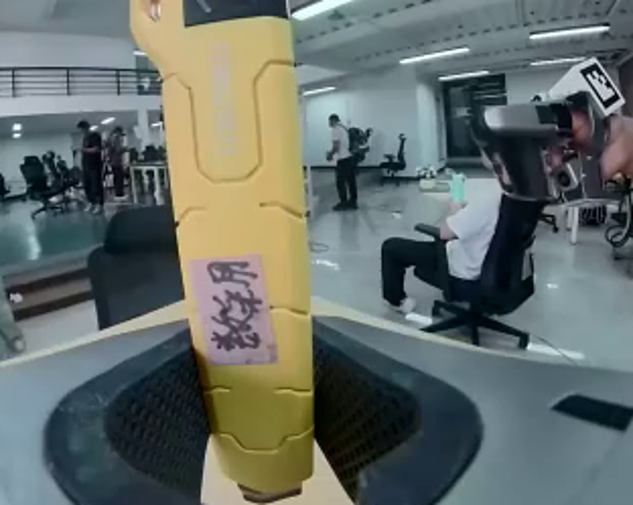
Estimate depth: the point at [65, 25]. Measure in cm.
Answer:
182 cm.
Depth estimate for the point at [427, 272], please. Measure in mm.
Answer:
1873 mm.
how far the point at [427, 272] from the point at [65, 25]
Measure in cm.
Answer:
384 cm.
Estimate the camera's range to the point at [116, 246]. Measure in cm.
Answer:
102 cm.
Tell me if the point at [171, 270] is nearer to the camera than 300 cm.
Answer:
Yes.
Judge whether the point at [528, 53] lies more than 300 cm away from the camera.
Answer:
Yes.
